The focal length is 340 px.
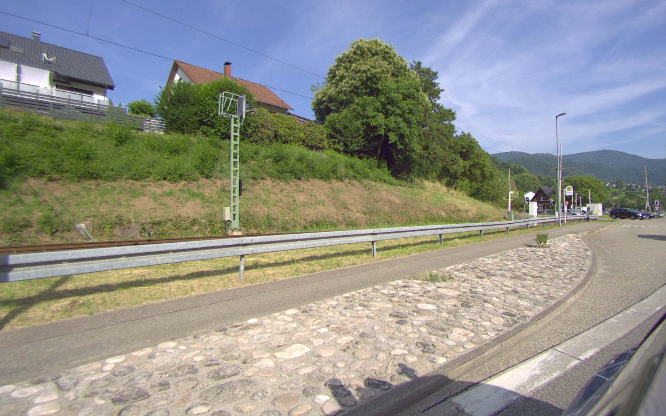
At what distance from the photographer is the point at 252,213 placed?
19530 mm

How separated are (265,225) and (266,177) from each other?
5.69m

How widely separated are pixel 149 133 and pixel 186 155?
2835 mm

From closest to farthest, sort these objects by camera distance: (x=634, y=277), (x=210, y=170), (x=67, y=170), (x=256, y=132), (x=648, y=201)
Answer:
(x=634, y=277), (x=67, y=170), (x=210, y=170), (x=256, y=132), (x=648, y=201)

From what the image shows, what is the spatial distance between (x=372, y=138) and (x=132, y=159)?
28626mm

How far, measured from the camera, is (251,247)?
637 centimetres

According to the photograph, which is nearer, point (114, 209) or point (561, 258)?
point (561, 258)

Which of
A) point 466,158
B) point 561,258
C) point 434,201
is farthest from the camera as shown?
point 466,158

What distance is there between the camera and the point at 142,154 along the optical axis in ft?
66.3

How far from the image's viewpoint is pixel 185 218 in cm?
1711

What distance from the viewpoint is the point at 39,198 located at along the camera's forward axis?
1452 centimetres

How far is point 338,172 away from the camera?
28939 mm

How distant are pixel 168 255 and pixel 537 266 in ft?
25.2

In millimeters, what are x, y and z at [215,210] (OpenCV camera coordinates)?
(-6026, 341, 18374)

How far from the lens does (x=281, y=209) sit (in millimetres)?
21345

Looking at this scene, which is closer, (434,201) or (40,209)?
(40,209)

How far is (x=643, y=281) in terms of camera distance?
22.7ft

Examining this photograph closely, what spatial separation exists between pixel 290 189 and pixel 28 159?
13.8 metres

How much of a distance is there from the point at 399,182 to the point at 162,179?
21.9 m

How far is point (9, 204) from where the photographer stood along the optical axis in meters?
13.7

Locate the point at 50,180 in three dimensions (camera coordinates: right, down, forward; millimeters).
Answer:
(-12996, -1041, 16100)

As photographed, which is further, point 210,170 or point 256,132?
point 256,132

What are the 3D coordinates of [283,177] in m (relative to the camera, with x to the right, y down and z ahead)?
(-3.22, -1.82, 24.75)
